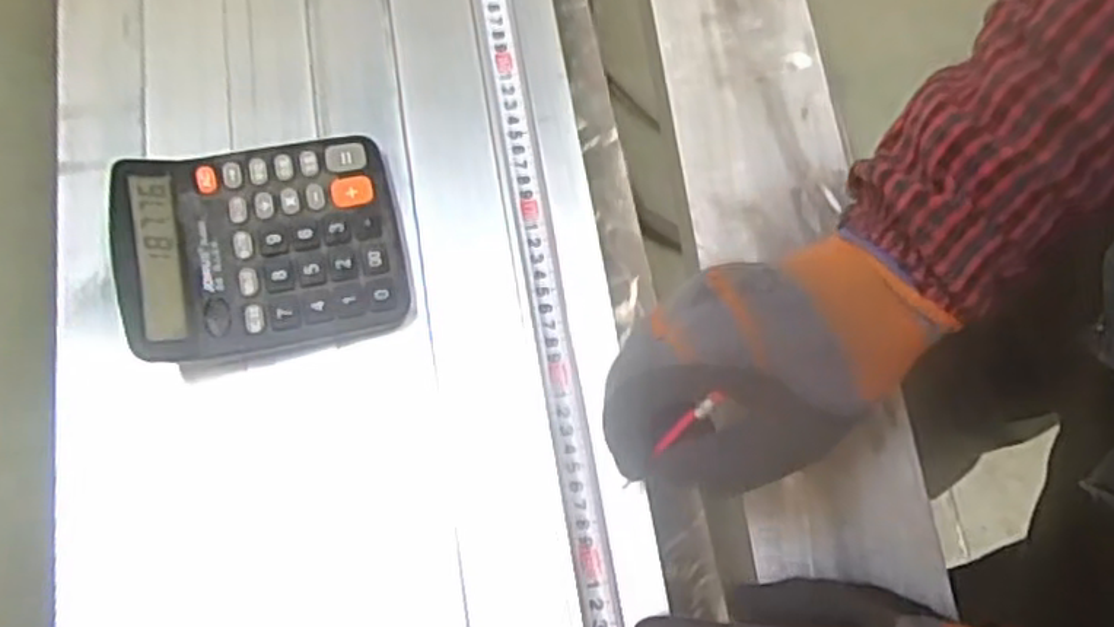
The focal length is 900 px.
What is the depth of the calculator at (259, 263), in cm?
49.7
